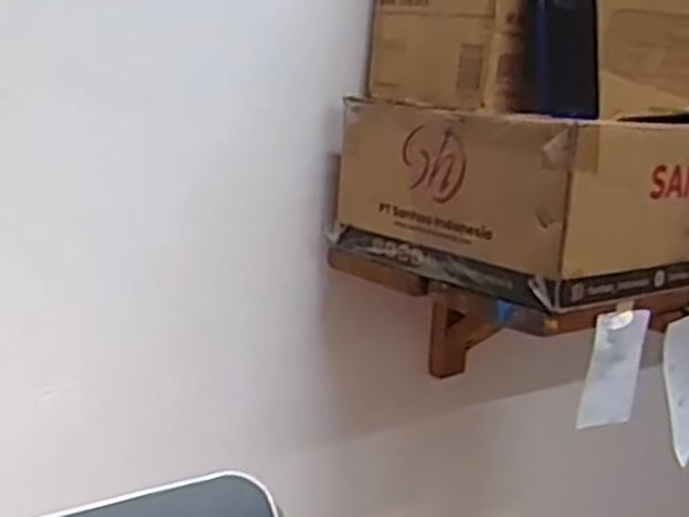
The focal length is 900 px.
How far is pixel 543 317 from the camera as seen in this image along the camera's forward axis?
739 millimetres

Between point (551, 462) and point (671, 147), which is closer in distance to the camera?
point (671, 147)

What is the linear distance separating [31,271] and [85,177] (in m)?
0.12

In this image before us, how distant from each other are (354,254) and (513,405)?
48.9 centimetres

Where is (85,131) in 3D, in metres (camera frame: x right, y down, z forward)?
(-0.254, -0.125, 0.875)

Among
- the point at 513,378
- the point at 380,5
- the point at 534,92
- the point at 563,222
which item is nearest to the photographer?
the point at 563,222

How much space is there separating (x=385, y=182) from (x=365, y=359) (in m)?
0.60

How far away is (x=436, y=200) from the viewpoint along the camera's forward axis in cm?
81.7

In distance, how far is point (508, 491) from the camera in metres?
1.36

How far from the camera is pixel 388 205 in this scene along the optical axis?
34.17 inches

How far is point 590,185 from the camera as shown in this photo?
2.364 feet

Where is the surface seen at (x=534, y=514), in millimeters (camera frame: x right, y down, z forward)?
(286, 387, 1359)

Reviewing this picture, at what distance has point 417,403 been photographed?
4.542 feet

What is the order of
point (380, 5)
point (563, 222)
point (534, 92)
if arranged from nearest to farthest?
1. point (563, 222)
2. point (534, 92)
3. point (380, 5)

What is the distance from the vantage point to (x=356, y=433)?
146.6 cm

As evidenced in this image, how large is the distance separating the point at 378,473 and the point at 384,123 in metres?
0.78

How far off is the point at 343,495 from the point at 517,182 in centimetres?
90.3

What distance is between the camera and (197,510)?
0.58m

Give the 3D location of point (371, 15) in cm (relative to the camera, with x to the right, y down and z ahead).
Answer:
(2.8, -25.1, 92.6)

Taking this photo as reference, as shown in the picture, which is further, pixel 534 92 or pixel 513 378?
pixel 513 378

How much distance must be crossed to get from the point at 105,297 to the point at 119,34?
0.26m

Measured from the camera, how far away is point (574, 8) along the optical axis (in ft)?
2.61

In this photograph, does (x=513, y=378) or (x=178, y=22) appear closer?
(x=178, y=22)
